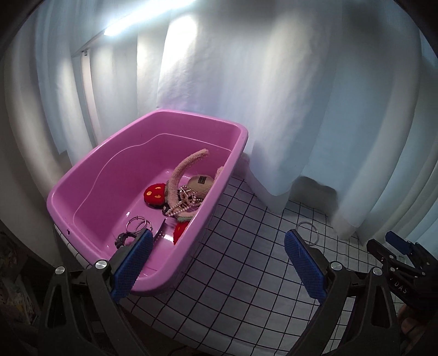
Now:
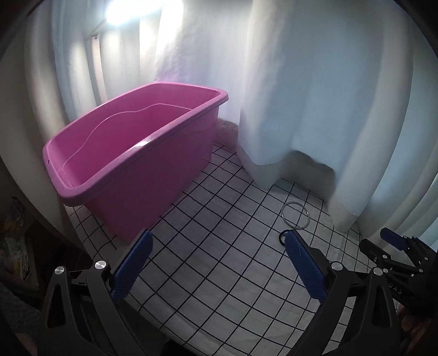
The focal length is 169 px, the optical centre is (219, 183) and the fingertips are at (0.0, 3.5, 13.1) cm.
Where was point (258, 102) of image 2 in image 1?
[281, 141]
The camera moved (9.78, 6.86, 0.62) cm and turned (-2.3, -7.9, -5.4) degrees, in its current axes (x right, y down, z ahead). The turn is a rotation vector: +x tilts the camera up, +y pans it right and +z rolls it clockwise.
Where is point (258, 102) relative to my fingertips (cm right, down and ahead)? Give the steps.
Same point in image 1: (281, 141)
Lens distortion: significant, but it mostly cancels in the depth
Without the rotation = (281, 141) rotated by (2.3, 7.9, 5.4) degrees = (314, 138)
Shift in x = 314 - 258 = 56 px
Pixels from centre = 314 - 219 = 95 px
Depth = (focal length · move right - pixels from centre · move ahead) / shift = (169 · 9.78 - 95 · 0.62) / 56 = (1652.82 - 58.9) / 56 = 1593.92 / 56 = 28.5 cm
Right of the camera ≈ 7.2 cm
Down from the camera ≈ -15.3 cm
Offset = (right, down, depth) - fingertips = (7.2, -15.3, 28.5) - (0.0, 3.5, 13.1) = (7.2, -18.8, 15.4) cm
Would the fingertips close on that exact spot? no
